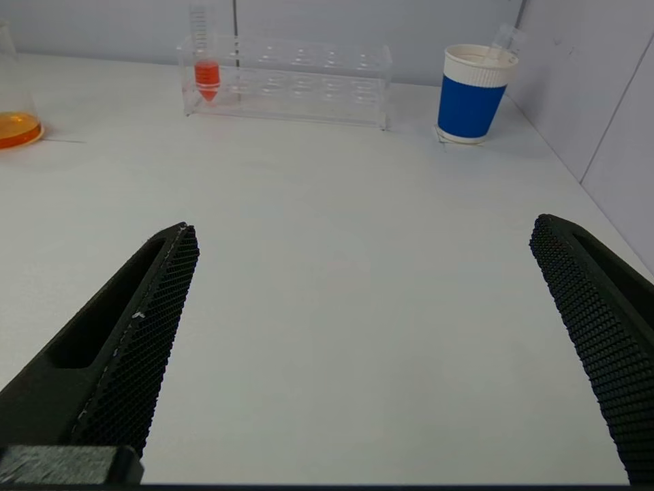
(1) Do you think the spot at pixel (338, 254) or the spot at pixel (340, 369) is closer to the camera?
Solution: the spot at pixel (340, 369)
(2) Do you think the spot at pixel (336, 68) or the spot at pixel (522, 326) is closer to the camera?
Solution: the spot at pixel (522, 326)
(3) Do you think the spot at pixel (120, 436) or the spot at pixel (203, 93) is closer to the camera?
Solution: the spot at pixel (120, 436)
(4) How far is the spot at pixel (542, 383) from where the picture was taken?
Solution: 25.6 cm
